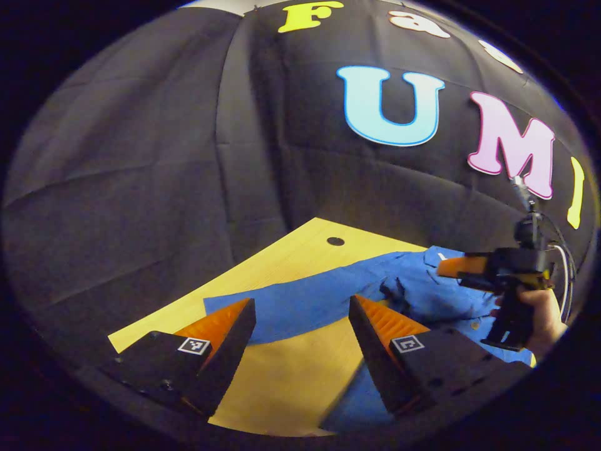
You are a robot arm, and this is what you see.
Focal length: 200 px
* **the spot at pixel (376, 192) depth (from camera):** 23.4in
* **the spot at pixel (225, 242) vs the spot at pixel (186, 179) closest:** The spot at pixel (186, 179)
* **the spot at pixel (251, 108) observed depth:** 23.7in
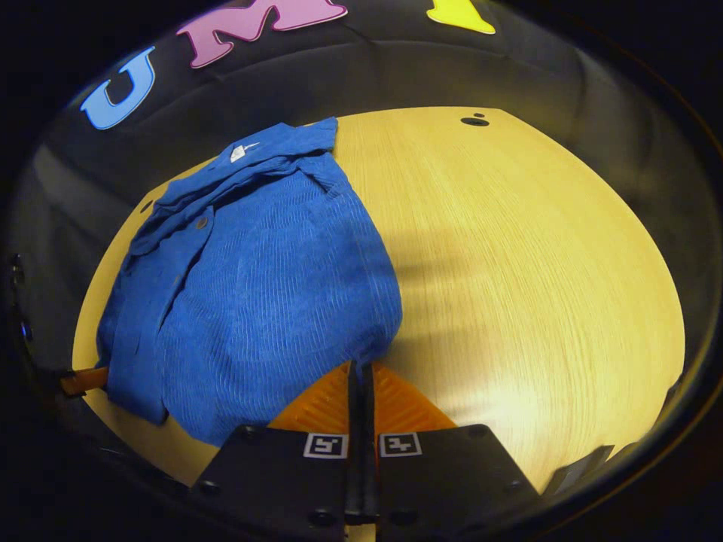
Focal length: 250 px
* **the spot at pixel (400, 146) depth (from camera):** 12.6in
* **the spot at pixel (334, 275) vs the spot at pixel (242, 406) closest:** The spot at pixel (242, 406)
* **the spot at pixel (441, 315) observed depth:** 6.4in
